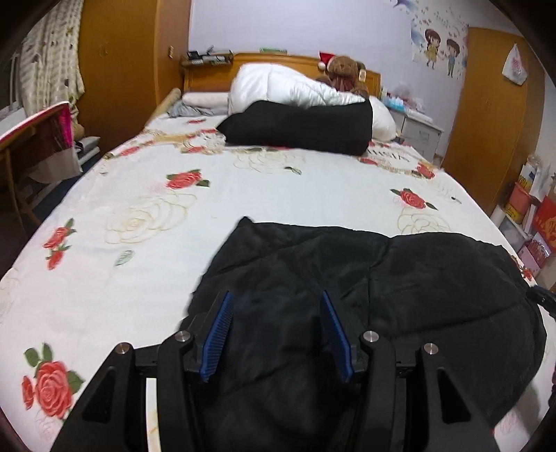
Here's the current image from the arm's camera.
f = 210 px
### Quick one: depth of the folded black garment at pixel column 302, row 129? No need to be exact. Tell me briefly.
0.64 meters from the camera.

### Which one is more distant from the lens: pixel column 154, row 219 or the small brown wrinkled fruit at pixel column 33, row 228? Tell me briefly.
No small brown wrinkled fruit in view, so I can't say.

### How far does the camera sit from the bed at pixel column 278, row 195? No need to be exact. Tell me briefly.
Maybe 0.43 meters.

